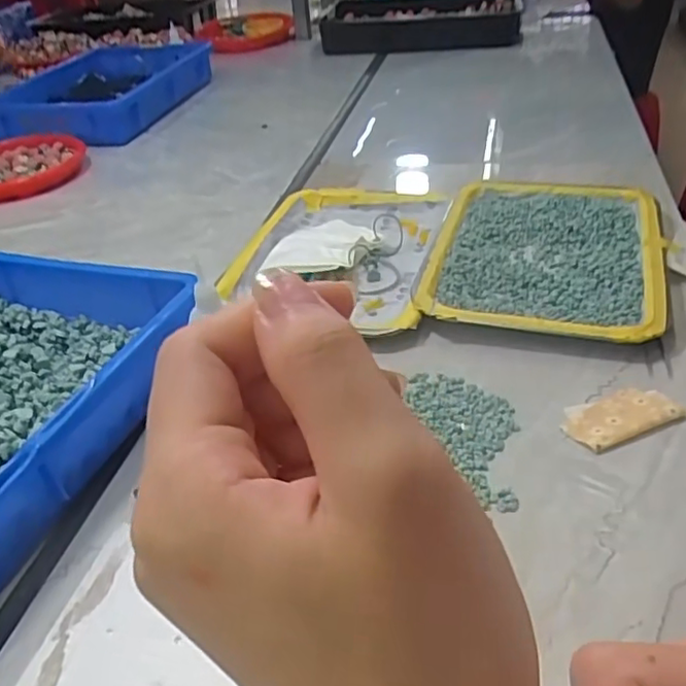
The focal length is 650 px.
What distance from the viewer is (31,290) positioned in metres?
0.572

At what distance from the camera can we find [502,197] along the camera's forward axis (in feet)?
2.273

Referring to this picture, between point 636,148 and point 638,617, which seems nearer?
point 638,617

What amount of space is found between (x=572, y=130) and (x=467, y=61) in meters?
0.685

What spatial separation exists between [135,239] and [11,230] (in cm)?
18.2

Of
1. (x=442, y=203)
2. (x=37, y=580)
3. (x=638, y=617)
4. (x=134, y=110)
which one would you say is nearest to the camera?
(x=638, y=617)

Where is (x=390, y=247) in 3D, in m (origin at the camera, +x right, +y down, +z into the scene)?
(0.047, -0.094, 0.639)

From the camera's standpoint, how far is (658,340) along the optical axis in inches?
18.68

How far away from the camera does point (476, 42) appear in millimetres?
1504

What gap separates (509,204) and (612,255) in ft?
0.465

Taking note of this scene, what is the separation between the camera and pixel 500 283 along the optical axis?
1.830 feet

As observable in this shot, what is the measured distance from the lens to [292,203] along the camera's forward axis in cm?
72.2

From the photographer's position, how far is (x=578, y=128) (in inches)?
35.79

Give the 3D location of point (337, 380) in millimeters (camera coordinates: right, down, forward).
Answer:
(-1, 7, 116)

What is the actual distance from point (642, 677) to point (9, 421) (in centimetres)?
40.3

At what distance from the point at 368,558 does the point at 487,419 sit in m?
0.340

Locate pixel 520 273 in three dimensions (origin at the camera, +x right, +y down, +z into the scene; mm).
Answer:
(155, -60, 565)

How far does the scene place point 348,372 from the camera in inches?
4.60

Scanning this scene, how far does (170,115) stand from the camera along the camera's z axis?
1160mm

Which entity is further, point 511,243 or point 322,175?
point 322,175

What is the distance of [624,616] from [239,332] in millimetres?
273

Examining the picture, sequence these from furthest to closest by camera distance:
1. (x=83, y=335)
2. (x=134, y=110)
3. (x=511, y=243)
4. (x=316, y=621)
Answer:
1. (x=134, y=110)
2. (x=511, y=243)
3. (x=83, y=335)
4. (x=316, y=621)

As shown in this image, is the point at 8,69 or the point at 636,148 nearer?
the point at 636,148
